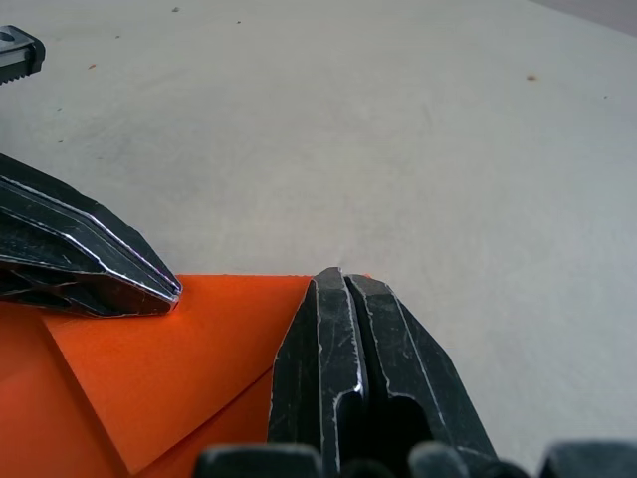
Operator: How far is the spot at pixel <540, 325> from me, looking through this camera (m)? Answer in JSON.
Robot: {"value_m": 0.104}
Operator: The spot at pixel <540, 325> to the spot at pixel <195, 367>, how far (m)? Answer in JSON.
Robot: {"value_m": 0.091}
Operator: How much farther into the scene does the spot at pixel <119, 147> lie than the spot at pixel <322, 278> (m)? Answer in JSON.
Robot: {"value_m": 0.068}
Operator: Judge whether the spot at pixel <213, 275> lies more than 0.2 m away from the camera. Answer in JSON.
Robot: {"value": false}
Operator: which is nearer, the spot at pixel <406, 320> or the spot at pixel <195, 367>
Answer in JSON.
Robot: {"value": "spot at pixel <406, 320>"}
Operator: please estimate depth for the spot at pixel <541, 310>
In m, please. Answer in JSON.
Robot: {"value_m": 0.107}
